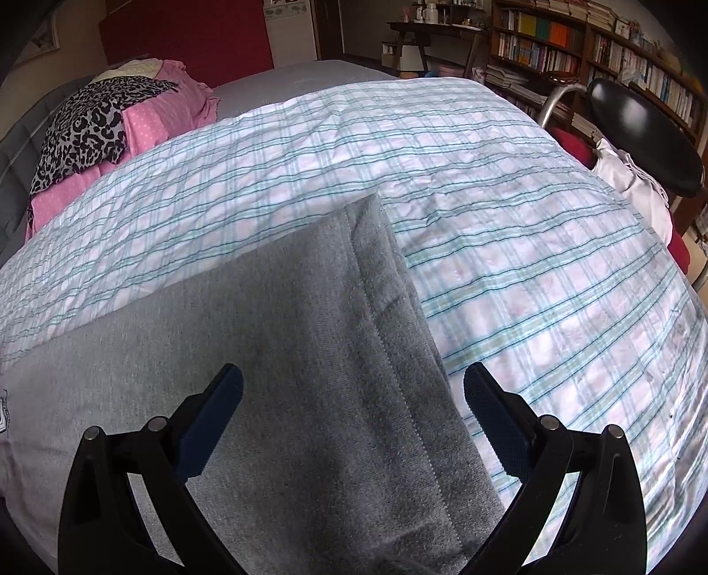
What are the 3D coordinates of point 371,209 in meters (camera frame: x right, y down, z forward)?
(0.013, -0.051, 0.168)

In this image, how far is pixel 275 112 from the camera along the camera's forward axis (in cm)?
30.9

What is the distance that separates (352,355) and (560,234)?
191mm

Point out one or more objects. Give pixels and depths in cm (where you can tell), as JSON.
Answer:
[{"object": "black chair", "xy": [641, 132]}, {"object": "sweatpants", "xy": [176, 354], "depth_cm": 14.7}]

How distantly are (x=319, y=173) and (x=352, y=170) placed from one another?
3.1 cm

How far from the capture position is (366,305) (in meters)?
0.140

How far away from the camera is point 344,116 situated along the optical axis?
0.933 feet

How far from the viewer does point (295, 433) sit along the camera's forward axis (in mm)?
115

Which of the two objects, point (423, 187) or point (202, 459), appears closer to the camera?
point (202, 459)

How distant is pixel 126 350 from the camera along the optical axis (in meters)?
0.149

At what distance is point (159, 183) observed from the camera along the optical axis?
0.260 meters

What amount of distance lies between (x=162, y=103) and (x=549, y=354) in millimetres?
1144

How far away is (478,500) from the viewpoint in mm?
77

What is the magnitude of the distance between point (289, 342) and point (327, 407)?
0.041 meters

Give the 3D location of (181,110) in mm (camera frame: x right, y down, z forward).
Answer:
(-660, -695, 731)

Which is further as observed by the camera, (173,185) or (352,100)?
(352,100)

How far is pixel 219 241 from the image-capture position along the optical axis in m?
0.204

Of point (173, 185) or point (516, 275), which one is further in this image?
point (173, 185)
